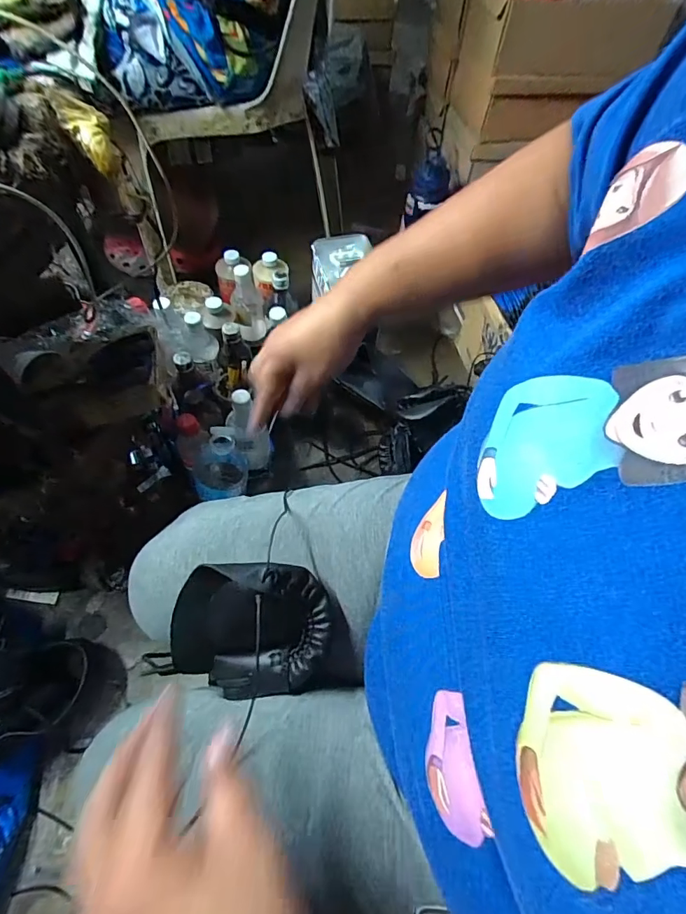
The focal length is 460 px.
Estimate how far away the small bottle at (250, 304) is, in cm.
91.8
